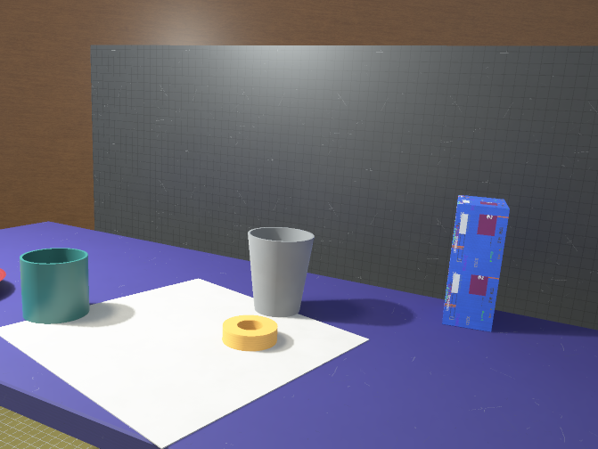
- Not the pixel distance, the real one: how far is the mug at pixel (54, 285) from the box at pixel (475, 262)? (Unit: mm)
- The straight-line distance between the mug at pixel (54, 285) and the box at pixel (475, 262) is 539 mm.
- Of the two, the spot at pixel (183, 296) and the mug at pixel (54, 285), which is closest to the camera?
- Of the spot at pixel (183, 296) and the mug at pixel (54, 285), the one in front from the camera's view is the mug at pixel (54, 285).
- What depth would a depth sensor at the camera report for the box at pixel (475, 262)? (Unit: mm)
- The z-distance from the camera to the box at pixel (475, 262) is 708 mm.
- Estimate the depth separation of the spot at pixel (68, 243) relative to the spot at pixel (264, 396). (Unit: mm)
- The depth of the spot at pixel (68, 243) minus the depth of the spot at pixel (264, 396) comes out to 525 mm.
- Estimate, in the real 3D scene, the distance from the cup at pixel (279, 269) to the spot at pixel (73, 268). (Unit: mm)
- The cup at pixel (279, 269) and the spot at pixel (73, 268) sit about 257 mm from each other.
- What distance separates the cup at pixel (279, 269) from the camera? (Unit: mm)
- The depth of the cup at pixel (279, 269) is 698 mm.
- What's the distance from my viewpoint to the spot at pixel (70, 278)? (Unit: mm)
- The estimated depth of the spot at pixel (70, 278) from the camera is 655 mm.
